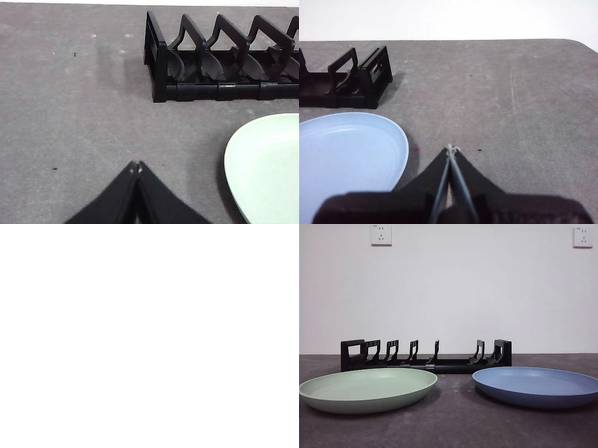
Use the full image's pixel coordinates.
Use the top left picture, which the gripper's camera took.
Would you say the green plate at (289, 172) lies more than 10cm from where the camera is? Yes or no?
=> yes
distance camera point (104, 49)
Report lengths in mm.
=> 483mm or so.
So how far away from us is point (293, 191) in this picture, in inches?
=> The depth is 10.4in.
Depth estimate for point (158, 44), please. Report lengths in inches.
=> Roughly 13.1in.
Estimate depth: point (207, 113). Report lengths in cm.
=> 35.8cm, roughly.
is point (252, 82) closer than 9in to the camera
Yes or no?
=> no
